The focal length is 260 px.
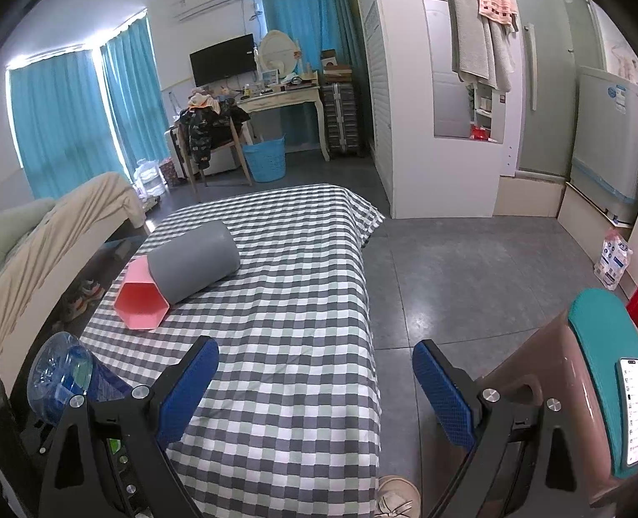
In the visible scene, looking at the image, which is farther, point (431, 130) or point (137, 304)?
point (431, 130)

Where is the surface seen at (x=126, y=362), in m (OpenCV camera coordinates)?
(-0.218, 0.115, 0.212)

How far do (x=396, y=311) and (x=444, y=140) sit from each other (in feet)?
2.614

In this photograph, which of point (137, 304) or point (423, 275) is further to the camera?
point (423, 275)

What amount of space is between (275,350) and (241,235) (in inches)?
8.59

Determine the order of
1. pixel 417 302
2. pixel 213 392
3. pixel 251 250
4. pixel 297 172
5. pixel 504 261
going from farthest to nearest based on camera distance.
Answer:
pixel 297 172, pixel 504 261, pixel 417 302, pixel 251 250, pixel 213 392

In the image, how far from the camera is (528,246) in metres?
0.997

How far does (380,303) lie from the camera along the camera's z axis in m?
0.889

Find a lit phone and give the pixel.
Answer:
(636, 409)

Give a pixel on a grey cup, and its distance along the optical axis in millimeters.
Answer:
(196,259), 258 millimeters

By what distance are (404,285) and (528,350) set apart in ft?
2.149

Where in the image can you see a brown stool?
(567, 405)

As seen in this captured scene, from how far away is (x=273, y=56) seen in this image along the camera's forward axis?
186.5cm

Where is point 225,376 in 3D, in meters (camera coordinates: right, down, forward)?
(-0.081, 0.102, 0.197)

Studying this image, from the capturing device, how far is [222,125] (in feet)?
5.075

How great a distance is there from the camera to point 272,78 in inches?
78.04

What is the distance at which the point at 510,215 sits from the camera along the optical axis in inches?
47.69

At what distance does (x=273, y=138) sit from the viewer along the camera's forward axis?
244.2cm

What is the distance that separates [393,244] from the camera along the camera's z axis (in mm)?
1139

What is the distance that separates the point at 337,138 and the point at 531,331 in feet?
6.648

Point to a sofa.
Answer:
(46, 247)

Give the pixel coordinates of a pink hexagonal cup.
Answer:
(144,297)
